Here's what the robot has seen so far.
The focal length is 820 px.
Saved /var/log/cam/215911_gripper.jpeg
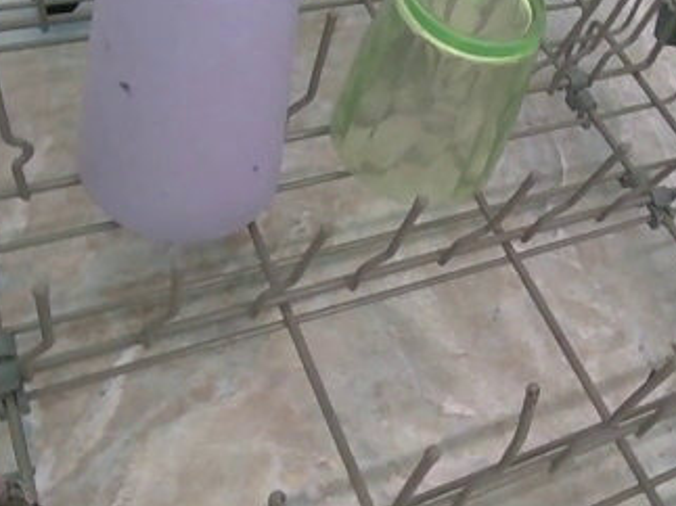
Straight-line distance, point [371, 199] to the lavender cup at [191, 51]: 0.18 meters.
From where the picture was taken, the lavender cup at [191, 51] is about 0.27 meters away.
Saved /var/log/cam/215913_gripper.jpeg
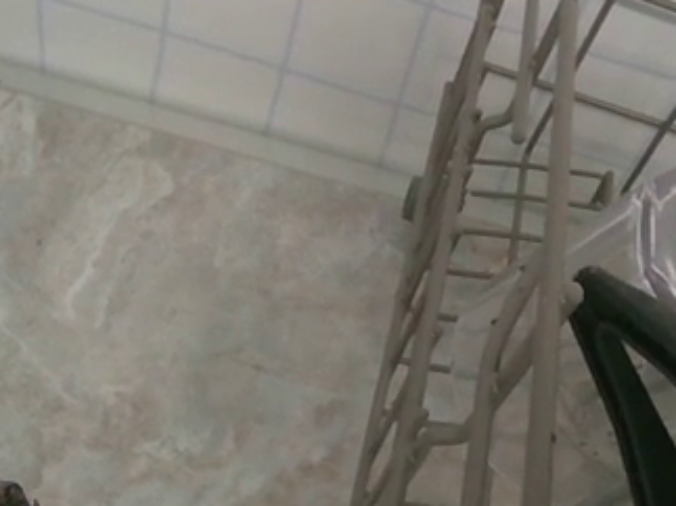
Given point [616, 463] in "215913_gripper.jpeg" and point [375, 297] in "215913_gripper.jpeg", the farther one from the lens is point [375, 297] in "215913_gripper.jpeg".
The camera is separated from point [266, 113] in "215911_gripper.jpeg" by 0.31 meters.
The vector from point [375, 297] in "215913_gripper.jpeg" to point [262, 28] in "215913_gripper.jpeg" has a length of 0.17 meters.
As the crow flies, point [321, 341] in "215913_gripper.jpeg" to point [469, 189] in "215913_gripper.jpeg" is 0.13 meters.
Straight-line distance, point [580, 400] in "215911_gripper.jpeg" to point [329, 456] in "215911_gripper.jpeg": 0.12 meters.
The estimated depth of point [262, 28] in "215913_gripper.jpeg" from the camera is 0.48 meters.
